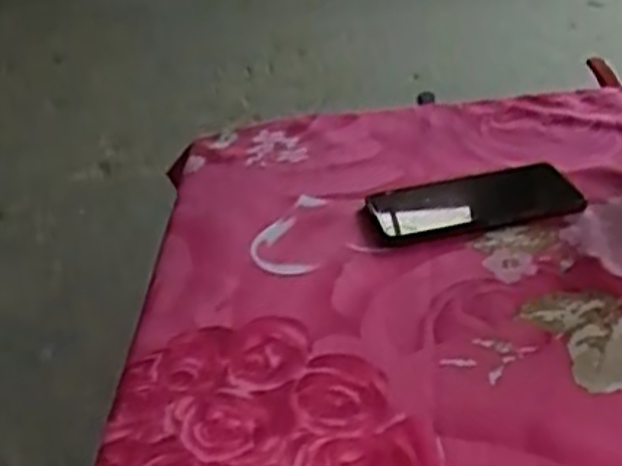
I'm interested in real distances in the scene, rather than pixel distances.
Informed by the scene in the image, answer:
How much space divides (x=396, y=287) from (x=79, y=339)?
3.313 ft

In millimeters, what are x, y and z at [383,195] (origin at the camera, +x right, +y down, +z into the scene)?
(59, -30, 683)

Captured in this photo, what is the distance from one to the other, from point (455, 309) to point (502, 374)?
69mm

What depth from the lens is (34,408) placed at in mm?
1417

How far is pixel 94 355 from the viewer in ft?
4.75

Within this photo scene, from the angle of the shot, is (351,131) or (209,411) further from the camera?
(351,131)

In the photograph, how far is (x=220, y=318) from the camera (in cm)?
58.7

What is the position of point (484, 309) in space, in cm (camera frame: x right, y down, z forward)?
(11.4, 5.0, 55.5)

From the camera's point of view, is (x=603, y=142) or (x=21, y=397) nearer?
(x=603, y=142)

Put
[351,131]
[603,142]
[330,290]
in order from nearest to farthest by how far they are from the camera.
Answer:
[330,290] < [603,142] < [351,131]

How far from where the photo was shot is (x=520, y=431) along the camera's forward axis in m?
0.46

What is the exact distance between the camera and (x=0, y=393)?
1442 millimetres

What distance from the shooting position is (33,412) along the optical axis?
4.638ft

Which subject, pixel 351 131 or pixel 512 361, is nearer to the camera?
pixel 512 361

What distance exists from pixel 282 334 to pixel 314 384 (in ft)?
0.18

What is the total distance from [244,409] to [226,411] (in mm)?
11

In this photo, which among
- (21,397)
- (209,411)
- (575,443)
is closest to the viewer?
(575,443)

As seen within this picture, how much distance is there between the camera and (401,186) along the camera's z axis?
0.69 metres

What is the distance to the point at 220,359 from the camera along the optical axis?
1.789 ft

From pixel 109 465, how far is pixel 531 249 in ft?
1.05

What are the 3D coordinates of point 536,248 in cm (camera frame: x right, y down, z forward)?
(16.1, 1.1, 60.6)

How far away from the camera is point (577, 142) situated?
72.6cm

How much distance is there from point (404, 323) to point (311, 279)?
9.3 centimetres
